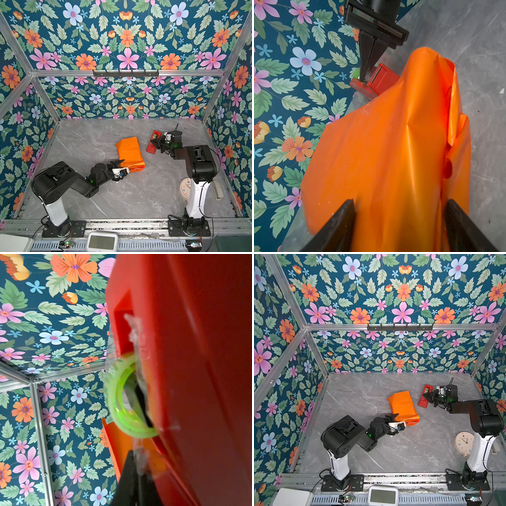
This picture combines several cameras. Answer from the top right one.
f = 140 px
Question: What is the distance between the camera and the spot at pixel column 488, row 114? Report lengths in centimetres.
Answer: 12.9 cm

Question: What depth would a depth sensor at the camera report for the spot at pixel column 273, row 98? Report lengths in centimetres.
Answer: 47.5 cm

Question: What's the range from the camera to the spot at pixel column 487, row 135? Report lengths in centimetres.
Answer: 12.1 cm

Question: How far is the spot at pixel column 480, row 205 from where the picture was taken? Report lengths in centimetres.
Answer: 10.2 cm

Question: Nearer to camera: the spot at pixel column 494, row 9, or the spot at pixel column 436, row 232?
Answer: the spot at pixel column 436, row 232

